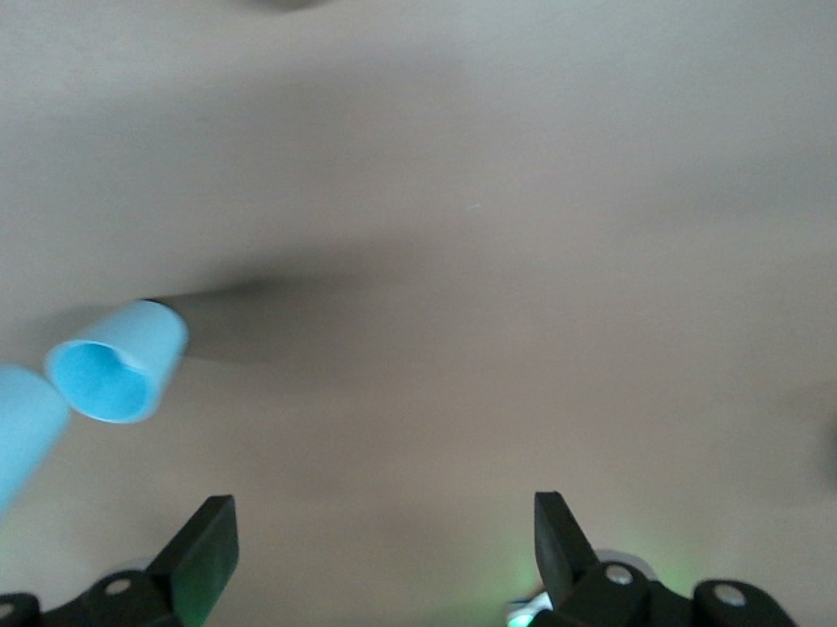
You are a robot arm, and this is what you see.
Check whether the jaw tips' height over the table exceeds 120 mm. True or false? true
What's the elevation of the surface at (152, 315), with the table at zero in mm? 19
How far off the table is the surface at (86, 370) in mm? 73
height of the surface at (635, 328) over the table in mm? 0
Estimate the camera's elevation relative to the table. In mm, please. 378
